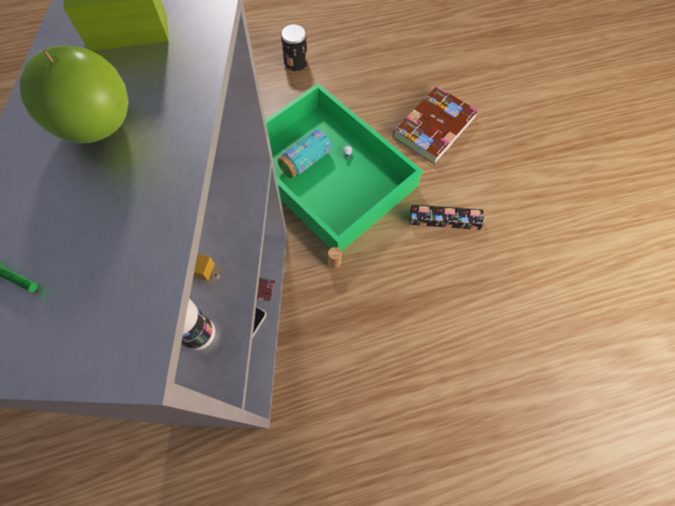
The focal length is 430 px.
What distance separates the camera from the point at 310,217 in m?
1.053

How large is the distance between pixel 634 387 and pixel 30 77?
1.201 m

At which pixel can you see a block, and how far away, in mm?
[203, 267], 675 mm

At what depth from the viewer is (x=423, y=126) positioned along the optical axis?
121.9cm

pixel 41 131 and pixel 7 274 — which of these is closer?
pixel 7 274

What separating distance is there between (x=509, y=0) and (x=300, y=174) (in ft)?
3.292

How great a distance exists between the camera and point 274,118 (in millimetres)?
1170

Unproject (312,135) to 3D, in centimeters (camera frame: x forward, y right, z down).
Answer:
(115.0, -6.6, -31.4)

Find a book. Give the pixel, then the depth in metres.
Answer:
[434, 124], 1.223 metres

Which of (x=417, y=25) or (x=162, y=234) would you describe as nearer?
(x=162, y=234)

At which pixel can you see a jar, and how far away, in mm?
[305,153], 1129 mm

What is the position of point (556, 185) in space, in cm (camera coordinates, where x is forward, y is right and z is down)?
(118.8, 60.3, -18.5)

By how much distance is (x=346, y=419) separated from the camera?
935mm

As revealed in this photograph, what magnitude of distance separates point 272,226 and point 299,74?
56.9cm

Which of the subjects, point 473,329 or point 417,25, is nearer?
point 473,329

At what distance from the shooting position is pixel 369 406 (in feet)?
3.106

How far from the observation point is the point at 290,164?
1118mm

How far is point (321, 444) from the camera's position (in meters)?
0.914

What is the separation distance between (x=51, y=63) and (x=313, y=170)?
853mm

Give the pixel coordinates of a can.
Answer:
(294, 47)

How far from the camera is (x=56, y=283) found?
0.359 metres
